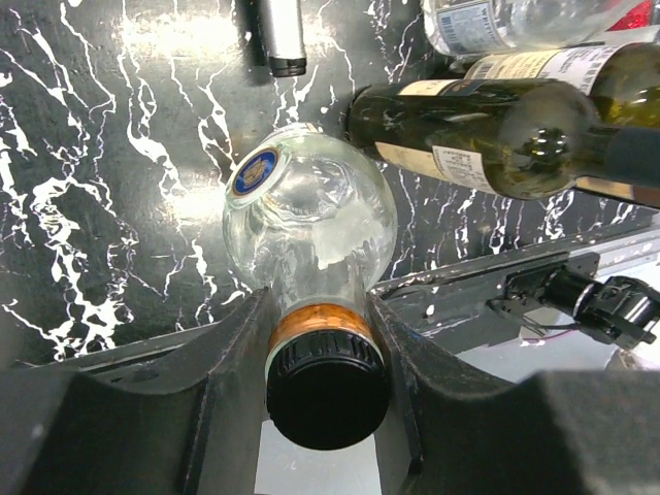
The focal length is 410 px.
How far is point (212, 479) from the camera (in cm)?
7.2
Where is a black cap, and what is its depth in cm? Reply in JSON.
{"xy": [328, 386], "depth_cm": 9.7}
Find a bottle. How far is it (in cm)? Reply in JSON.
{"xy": [514, 138], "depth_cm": 22.9}
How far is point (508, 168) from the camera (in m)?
0.24
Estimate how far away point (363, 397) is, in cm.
9.9
